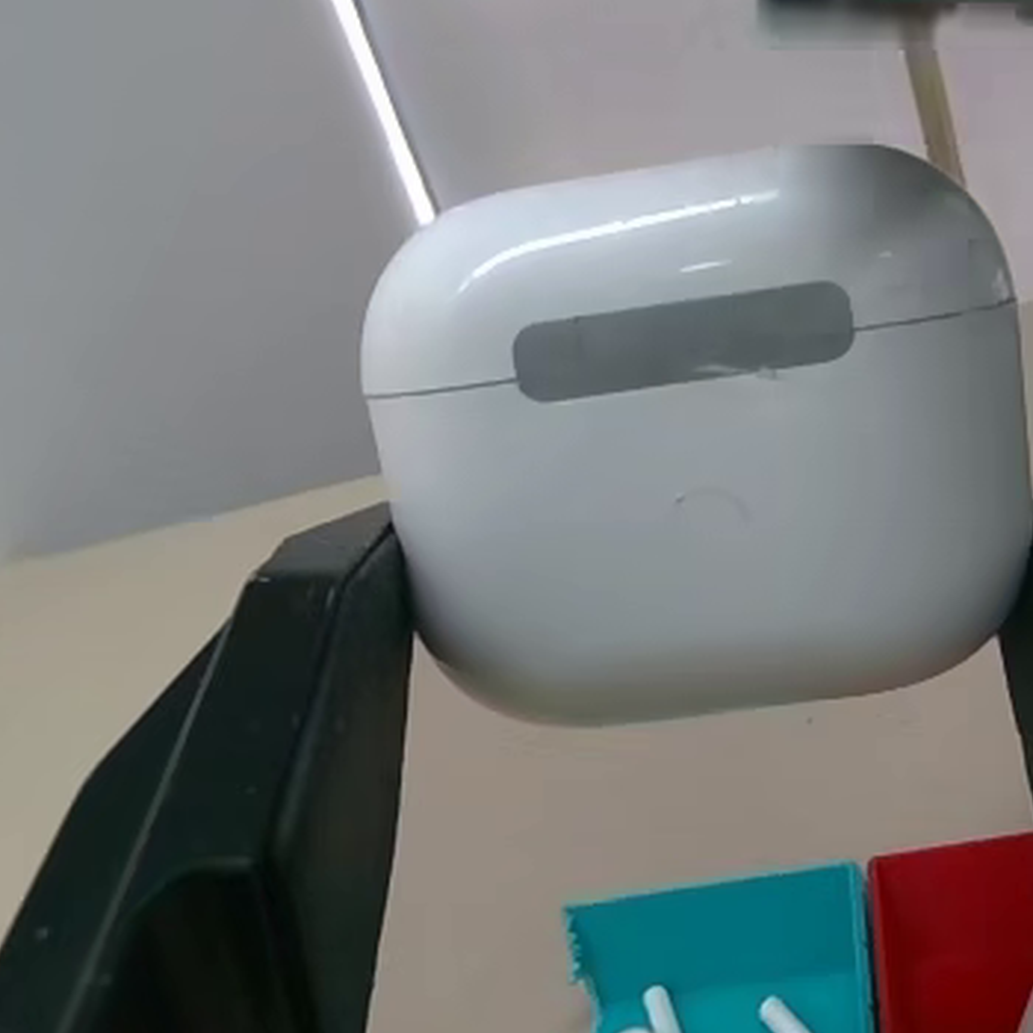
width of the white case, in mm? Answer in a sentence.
It measures about 49mm.
